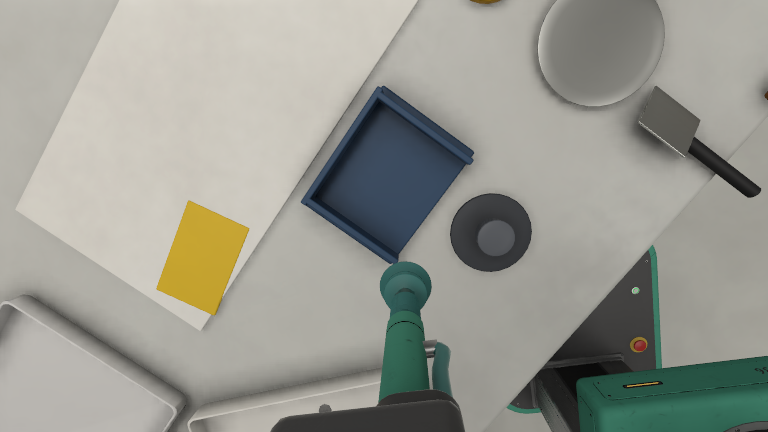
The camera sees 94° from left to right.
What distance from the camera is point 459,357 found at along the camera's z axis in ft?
1.629

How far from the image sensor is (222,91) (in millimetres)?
445

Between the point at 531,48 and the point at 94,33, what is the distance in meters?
0.536

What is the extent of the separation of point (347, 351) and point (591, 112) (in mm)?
443

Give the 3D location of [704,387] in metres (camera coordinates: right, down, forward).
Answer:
(0.435, 0.233, 0.484)

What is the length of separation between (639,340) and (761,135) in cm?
80.0

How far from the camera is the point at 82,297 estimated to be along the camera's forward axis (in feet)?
1.670

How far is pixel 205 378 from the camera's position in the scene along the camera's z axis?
0.522m

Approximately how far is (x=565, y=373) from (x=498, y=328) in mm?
683

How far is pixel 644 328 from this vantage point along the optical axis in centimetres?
101.4

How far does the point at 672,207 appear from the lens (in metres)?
0.447

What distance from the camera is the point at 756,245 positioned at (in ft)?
3.984

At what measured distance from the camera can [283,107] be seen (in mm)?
445

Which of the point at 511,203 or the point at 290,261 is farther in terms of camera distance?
the point at 290,261

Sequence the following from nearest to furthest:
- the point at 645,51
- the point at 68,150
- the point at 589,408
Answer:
the point at 645,51, the point at 68,150, the point at 589,408

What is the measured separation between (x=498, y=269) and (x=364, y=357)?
223mm

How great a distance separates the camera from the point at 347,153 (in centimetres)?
44.7

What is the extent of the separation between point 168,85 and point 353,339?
40.9cm

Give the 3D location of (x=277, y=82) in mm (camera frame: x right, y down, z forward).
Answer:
(-131, -165, 440)

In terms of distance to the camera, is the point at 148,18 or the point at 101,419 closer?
the point at 148,18

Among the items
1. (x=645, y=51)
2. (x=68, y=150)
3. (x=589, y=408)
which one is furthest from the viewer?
(x=589, y=408)

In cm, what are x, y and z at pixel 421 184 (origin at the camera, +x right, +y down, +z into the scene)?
(4.7, -4.0, 44.9)
